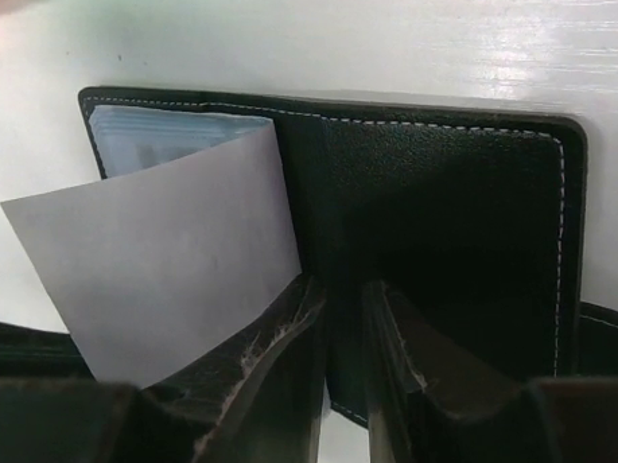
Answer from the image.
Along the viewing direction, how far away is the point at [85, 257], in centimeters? About 13.2 centimeters.
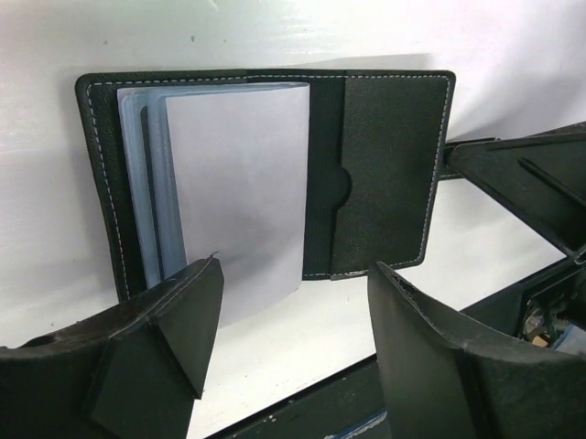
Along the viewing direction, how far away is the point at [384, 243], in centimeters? About 20.8 centimeters.
